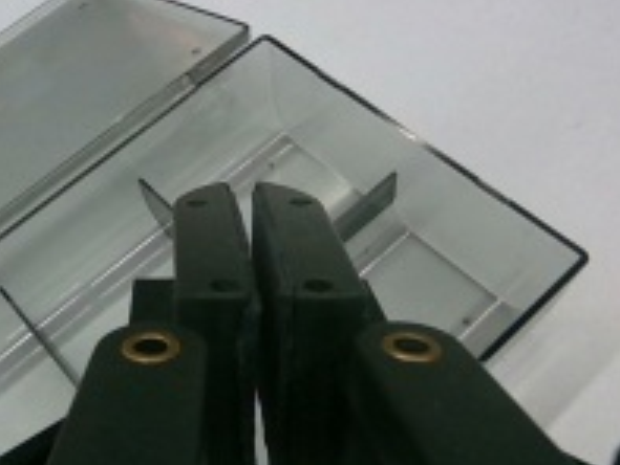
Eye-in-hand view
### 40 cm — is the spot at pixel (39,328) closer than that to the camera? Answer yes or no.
yes

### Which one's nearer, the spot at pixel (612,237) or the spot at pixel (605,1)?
the spot at pixel (612,237)

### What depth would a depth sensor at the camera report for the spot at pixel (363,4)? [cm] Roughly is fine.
around 31 cm

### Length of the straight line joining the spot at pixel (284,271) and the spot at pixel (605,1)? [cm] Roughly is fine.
around 27 cm

